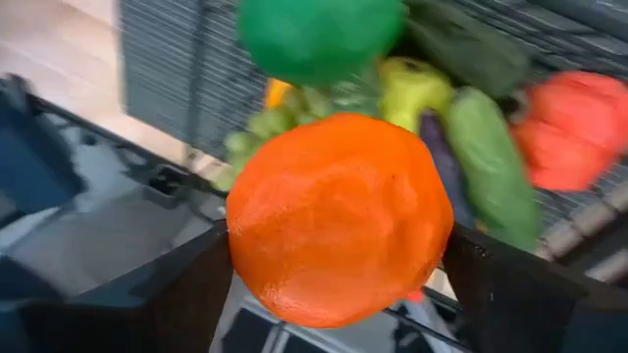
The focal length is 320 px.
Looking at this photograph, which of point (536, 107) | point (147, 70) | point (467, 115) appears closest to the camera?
point (467, 115)

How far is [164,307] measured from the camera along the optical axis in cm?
6.2

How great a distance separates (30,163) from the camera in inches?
43.76

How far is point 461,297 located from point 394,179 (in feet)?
0.14

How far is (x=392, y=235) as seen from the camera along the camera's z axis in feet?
0.27

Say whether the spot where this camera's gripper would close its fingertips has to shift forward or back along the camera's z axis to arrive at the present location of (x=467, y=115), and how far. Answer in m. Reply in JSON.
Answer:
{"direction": "forward", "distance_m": 0.063}

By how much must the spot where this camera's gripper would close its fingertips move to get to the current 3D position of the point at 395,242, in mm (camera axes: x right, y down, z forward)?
(12, -2, -26)

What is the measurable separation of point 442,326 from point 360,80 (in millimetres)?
317

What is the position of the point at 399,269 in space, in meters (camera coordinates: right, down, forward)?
(0.024, 0.024, 0.085)

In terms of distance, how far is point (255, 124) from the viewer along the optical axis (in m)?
0.23

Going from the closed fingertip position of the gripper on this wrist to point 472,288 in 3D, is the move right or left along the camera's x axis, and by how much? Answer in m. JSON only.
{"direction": "right", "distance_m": 0.035}

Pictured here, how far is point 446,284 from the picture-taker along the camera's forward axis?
381mm

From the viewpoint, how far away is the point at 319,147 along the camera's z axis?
0.290ft

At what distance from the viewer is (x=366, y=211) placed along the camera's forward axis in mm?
82

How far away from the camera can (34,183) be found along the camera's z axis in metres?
1.18

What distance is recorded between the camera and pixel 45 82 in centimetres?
41.5

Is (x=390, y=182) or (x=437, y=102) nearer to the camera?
(x=390, y=182)

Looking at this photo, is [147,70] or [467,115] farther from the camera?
[147,70]

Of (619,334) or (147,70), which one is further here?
(147,70)

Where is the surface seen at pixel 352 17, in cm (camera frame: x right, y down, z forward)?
(1.8, -7.1, 14.0)

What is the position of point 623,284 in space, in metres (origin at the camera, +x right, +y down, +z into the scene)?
(0.285, 0.097, 0.288)

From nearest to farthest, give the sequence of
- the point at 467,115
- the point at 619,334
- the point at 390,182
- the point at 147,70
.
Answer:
the point at 619,334 < the point at 390,182 < the point at 467,115 < the point at 147,70

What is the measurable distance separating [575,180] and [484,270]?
0.539ft

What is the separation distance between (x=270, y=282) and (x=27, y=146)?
136.9 cm

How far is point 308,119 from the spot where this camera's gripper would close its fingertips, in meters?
0.12

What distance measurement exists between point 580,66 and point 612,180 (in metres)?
0.10

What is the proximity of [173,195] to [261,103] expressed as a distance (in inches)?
6.43
